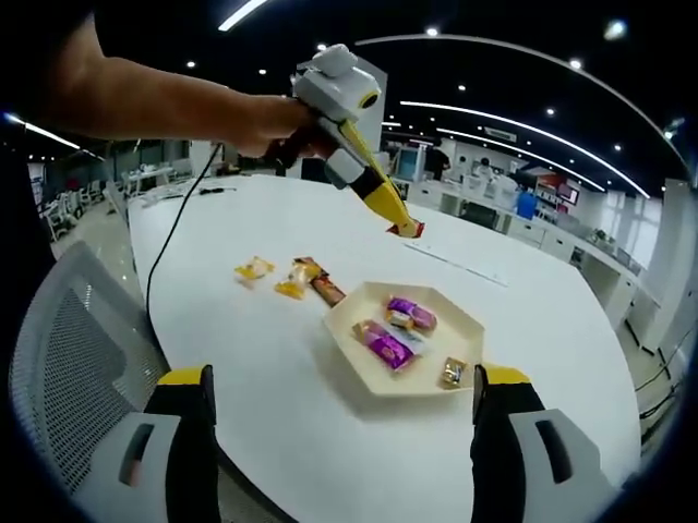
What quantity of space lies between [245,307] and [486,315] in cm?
40.4

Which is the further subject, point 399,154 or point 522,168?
point 522,168

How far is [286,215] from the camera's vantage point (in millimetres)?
747

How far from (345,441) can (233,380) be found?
0.130 metres

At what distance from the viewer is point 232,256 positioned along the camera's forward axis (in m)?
0.451

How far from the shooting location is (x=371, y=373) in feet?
0.764

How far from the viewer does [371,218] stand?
81.7cm

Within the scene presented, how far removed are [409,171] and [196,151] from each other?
5094 millimetres

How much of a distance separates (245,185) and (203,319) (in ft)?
4.002

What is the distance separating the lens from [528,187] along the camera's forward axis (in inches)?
151.72

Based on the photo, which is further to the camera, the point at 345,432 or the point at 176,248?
the point at 176,248

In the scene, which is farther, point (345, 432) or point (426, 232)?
point (426, 232)

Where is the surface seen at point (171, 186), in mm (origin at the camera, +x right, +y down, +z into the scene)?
(-1207, -549, 1197)

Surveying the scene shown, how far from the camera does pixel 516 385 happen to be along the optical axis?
2.51 inches

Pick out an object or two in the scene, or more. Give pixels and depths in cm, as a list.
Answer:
- white table [262, 414]: 17.5 cm
- small gold-brown candy [453, 374]: 22.6 cm
- brown-orange bar [320, 283]: 37.2 cm

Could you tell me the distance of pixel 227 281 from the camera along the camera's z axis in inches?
14.35

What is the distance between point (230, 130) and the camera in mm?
184

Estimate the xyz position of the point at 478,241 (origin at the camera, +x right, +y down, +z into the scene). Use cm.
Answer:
(49.3, -9.0, 74.7)
